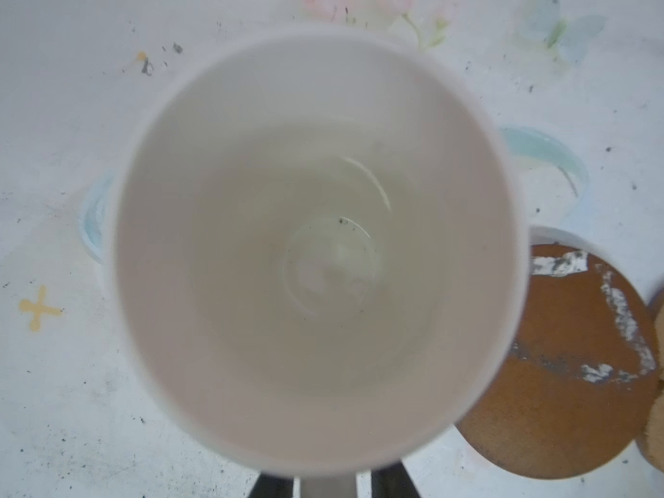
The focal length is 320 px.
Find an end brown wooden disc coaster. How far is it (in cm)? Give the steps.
Pixel: (560, 412)
Endpoints: (528, 476), (617, 271)
Span in the image = sqrt((617 - 528)^2 + (476 - 271)^2) = 223 px
Physical span: about 10.5 cm
Depth = focal length * physical span / span in the image = 320 * 10.5 / 223 = 15.1 cm
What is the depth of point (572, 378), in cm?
15.9
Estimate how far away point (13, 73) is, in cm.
18.2
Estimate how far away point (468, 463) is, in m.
0.170
